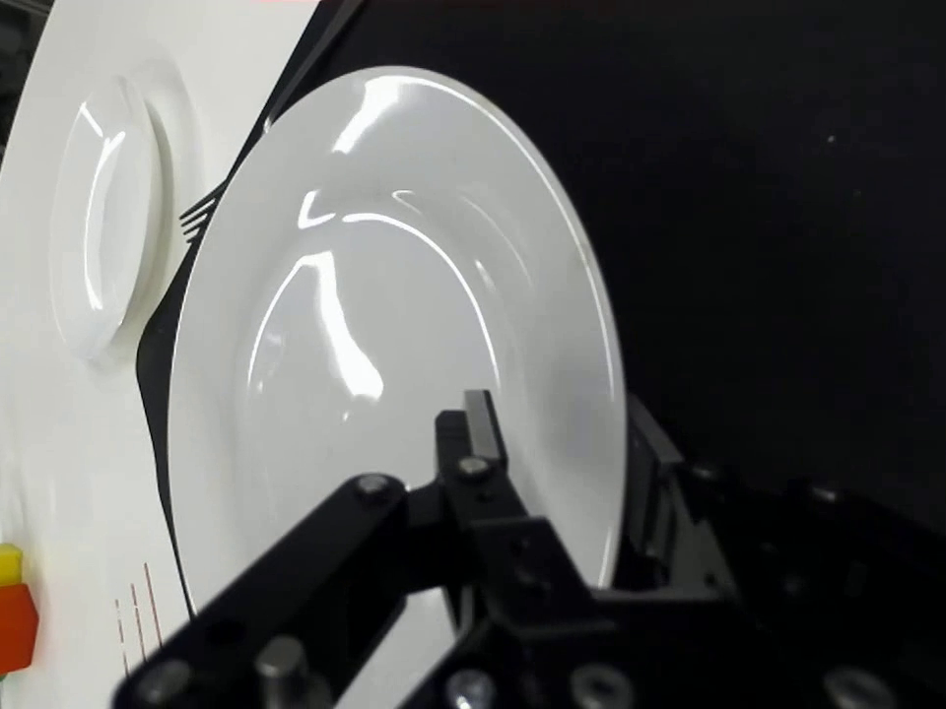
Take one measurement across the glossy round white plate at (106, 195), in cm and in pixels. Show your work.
Actual size ≈ 18.8 cm
Opposite edges: (83, 356), (125, 78)
Apparent size = √((125 − 83)² + (356 − 78)²) = 281 px
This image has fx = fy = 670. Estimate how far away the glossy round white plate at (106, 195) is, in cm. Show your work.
Depth = focal length × actual size / apparent size = 670 × 18.8 / 281 = 44.8 cm
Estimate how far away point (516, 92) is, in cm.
21.5
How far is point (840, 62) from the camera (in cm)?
15.1
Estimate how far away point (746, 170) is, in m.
0.163
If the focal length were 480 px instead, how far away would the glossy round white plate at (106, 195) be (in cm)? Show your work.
Depth = focal length × actual size / apparent size = 480 × 18.8 / 281 = 32.1 cm
